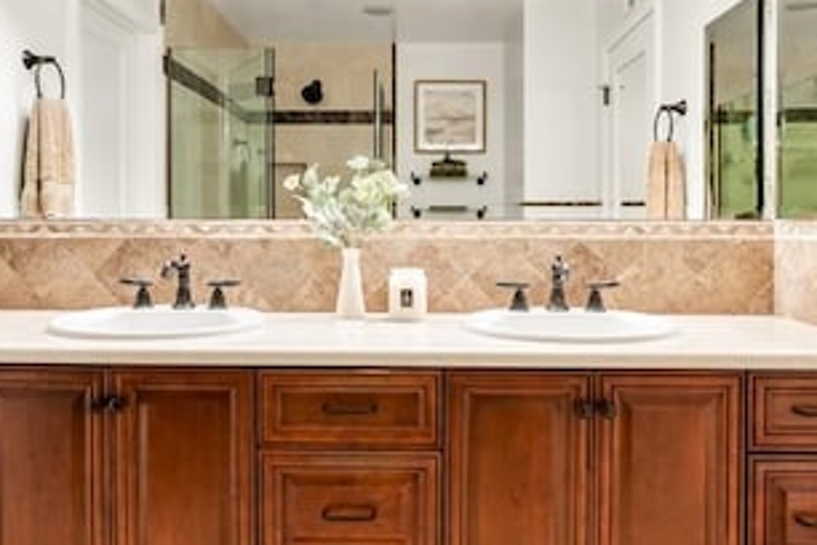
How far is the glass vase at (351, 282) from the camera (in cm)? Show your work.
Edges: (350, 247), (350, 318)
Real span ~ 18.6 cm
Apparent span = 318 - 247 = 71 px
Focal length ~ 910 px
Depth = focal length * real span / apparent span = 910 * 18.6 / 71 = 238.4 cm
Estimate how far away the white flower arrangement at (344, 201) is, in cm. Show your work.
Edges: (311, 229), (395, 172)
Real span ~ 26.9 cm
Apparent span = sqrt((395 - 311)**2 + (229 - 172)**2) = 102 px
Depth = focal length * real span / apparent span = 910 * 26.9 / 102 = 240.0 cm
